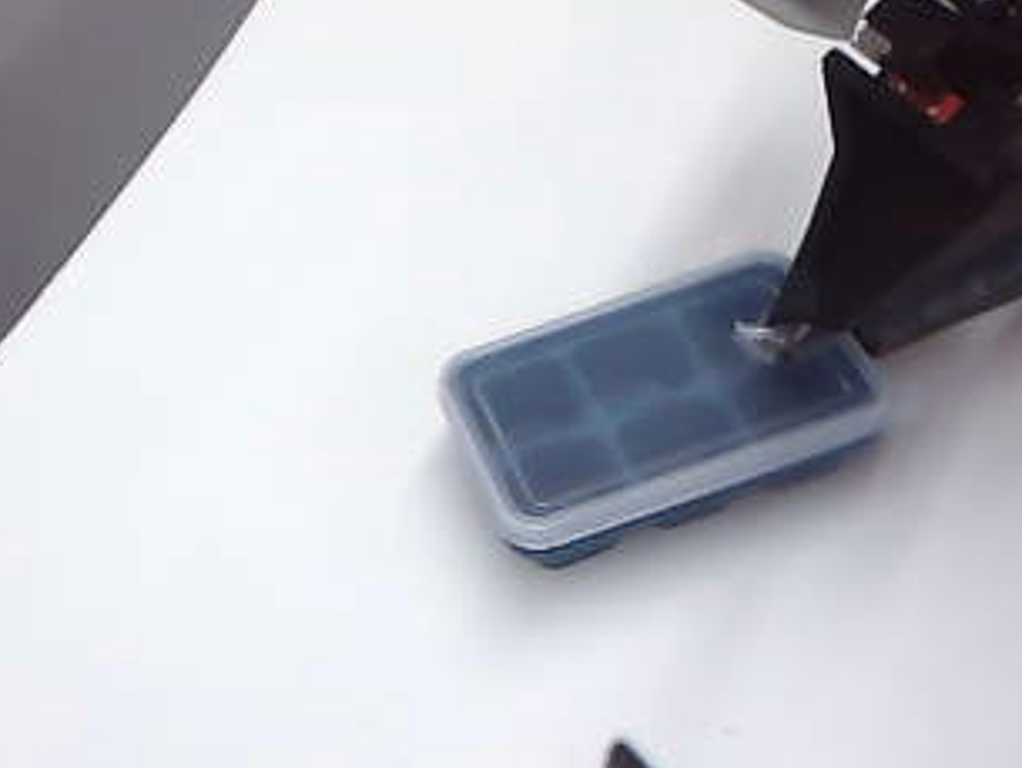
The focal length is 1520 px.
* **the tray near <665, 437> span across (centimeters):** 6.5
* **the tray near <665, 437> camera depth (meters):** 0.427
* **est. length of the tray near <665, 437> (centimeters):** 10.2
